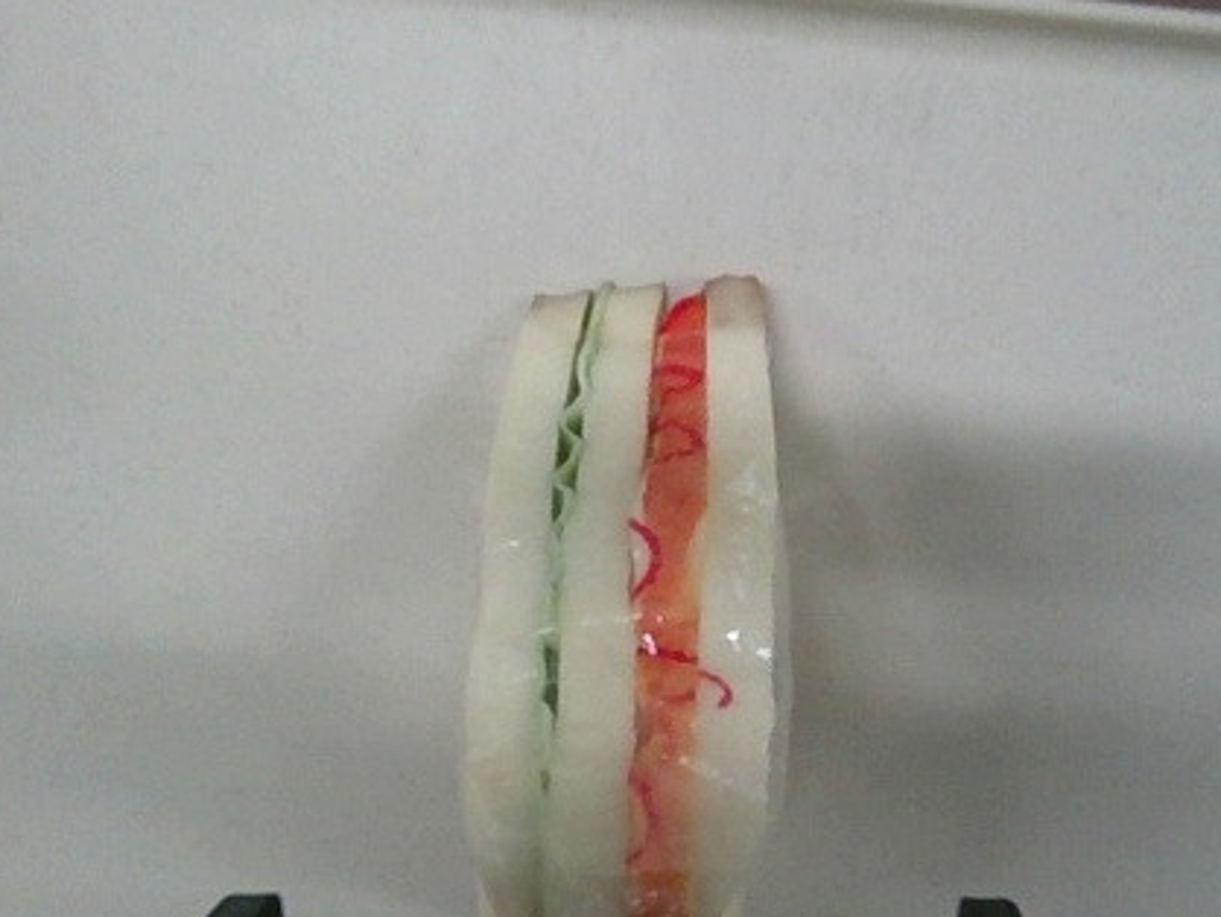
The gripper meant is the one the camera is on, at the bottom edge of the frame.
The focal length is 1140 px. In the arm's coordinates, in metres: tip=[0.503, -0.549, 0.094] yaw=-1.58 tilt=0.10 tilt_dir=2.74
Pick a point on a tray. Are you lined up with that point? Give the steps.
Tray: pixel (1210, 343)
Where the gripper would land: (630, 912)
Offset right in the picture ~ 0.109 m
Offset up in the picture ~ 0.074 m
Picture right, in the arm's axes = (cos(yaw), sin(yaw)) = (cos(-1.58), sin(-1.58)) = (-0.009, -1.000)
Picture up, in the arm's axes = (-sin(yaw), cos(yaw)) = (1.000, -0.009)
Move = offset right * picture right + offset up * picture up = 0.109 * (-0.009, -1.000) + 0.074 * (1.000, -0.009) = (0.073, -0.110) m
Target = tip + move = (0.503, -0.549) + (0.073, -0.110) = (0.576, -0.659) m
Distance to move = sqrt(0.073**2 + (-0.110)**2) = 0.132 m
Lined up (within 0.02 m)? 0.132 >= 0.02, so no
